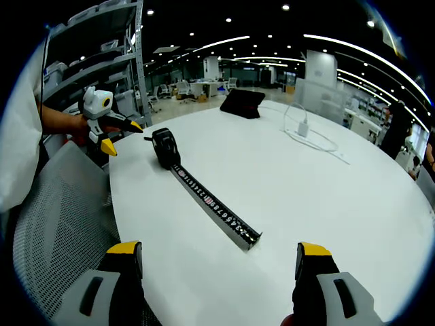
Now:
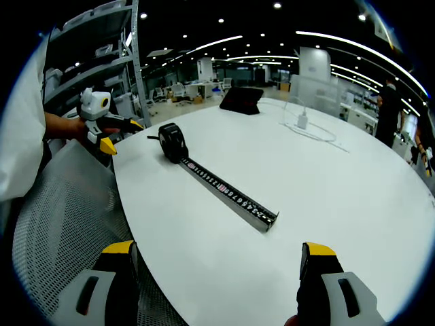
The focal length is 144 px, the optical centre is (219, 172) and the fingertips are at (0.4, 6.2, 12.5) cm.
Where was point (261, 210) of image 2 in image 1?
[244, 228]
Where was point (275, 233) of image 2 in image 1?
[257, 252]
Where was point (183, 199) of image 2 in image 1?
[170, 208]
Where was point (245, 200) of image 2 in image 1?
[229, 215]
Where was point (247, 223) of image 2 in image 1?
[230, 240]
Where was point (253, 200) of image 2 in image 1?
[237, 216]
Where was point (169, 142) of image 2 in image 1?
[161, 148]
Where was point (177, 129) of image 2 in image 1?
[170, 135]
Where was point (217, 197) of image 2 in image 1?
[203, 210]
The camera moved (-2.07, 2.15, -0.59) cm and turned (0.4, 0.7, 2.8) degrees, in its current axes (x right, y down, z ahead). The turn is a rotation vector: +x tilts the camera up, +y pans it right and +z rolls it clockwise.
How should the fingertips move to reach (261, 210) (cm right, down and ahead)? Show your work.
Same point in image 1: (244, 228)
Lens distortion: small
Without the rotation = (244, 228) rotated by (-0.4, -0.7, -2.8) degrees = (245, 228)
Parallax in y = 228 - 210 = 18 px
Pixels from centre = 228 - 172 = 56 px
Depth = (focal length · move down - pixels from centre · move ahead) / parallax = (144 · 2.15 - 56 · (-0.59)) / 18 = (309.6 - (-33.04)) / 18 = 342.64 / 18 = 19.0 cm
Right of the camera ≈ 5.9 cm
Down from the camera ≈ 5.3 cm
From the fingertips = (right, down, depth) - fingertips = (5.9, 5.3, 19.0) - (0.4, 6.2, 12.5) = (5.5, -0.9, 6.5) cm
Would the fingertips close on that exact spot? no
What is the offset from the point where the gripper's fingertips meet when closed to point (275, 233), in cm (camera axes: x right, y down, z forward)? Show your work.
Same point in image 1: (257, 252)
Lens distortion: too large to triangulate
Estimated depth ≈ 16.6 cm
Right of the camera ≈ 7.3 cm
Down from the camera ≈ 8.0 cm
From the fingertips = (right, down, depth) - fingertips = (7.3, 8.0, 16.6) - (0.4, 6.2, 12.5) = (6.9, 1.8, 4.1) cm
Would the fingertips close on that exact spot? no
